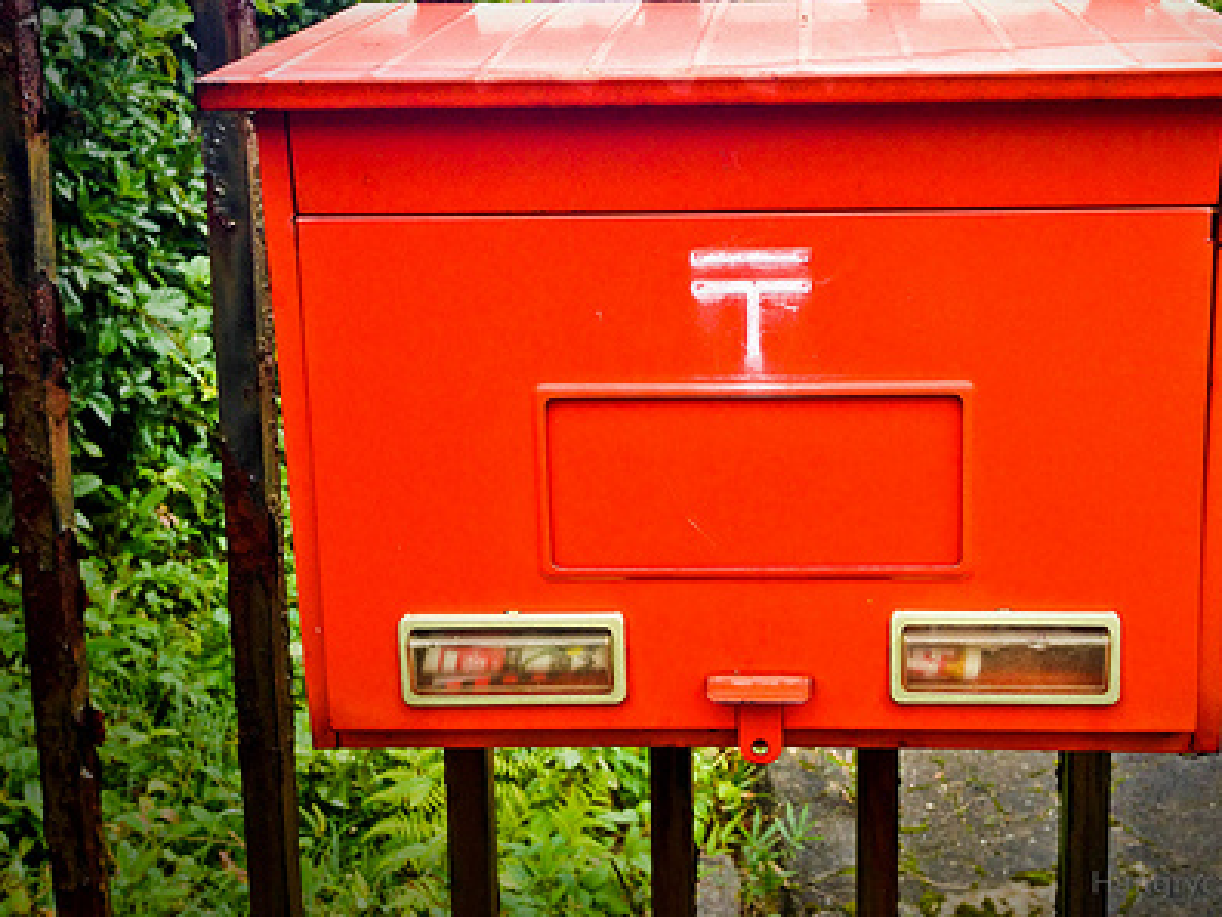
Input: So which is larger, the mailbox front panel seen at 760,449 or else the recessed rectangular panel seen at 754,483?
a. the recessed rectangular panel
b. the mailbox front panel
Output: b
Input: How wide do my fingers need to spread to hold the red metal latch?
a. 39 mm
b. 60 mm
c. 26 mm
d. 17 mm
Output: a
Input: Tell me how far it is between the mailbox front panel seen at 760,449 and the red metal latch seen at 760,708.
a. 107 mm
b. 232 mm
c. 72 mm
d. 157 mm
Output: a
